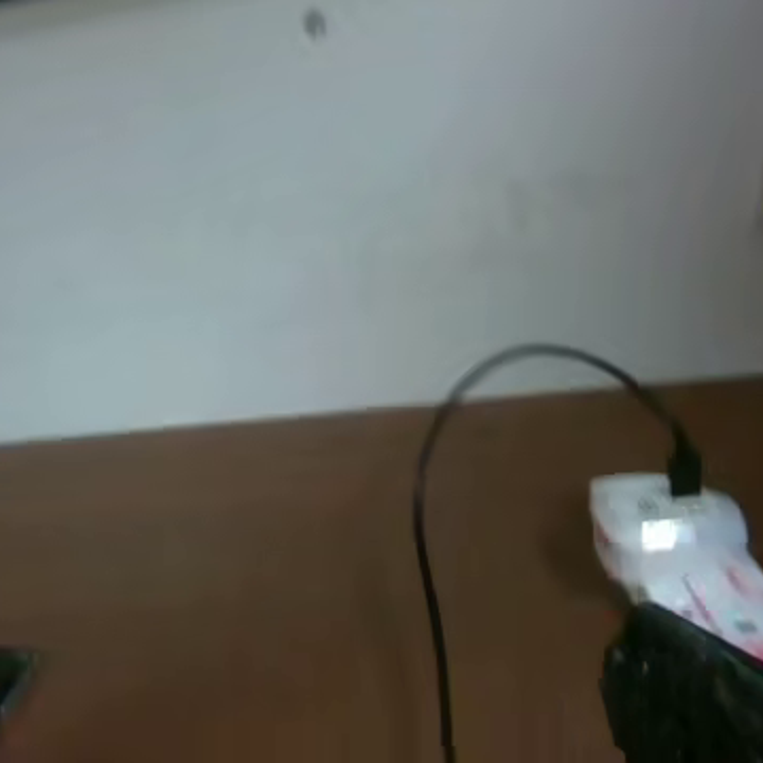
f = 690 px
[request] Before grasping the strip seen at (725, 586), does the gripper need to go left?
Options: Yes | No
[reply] No
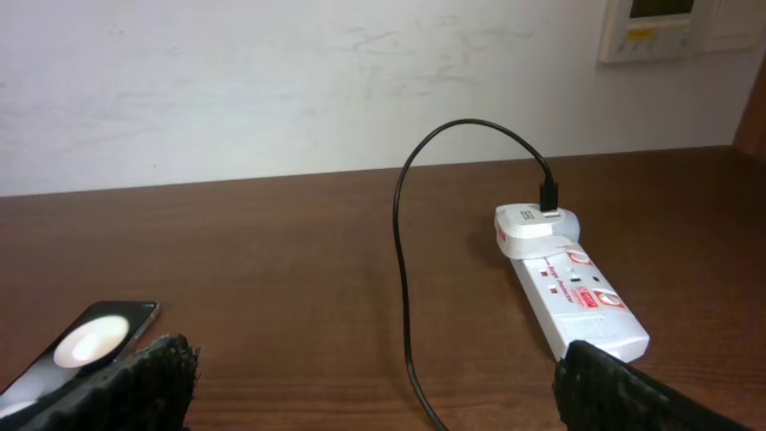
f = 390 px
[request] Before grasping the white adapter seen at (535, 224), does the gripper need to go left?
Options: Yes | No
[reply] No
